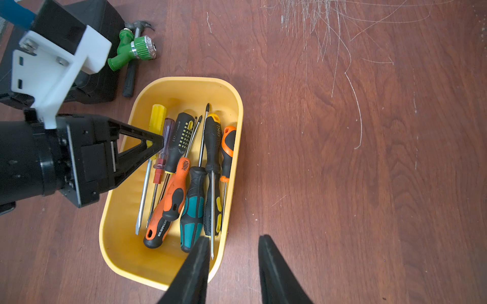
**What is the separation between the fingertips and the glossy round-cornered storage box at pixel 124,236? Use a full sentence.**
The gap between the jaw tips and the glossy round-cornered storage box at pixel 124,236 is about 22.2 centimetres.

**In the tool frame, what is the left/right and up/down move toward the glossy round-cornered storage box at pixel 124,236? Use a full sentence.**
The in-plane displacement from the gripper axis to the glossy round-cornered storage box at pixel 124,236 amounts to 15.7 centimetres left and 12.1 centimetres down.

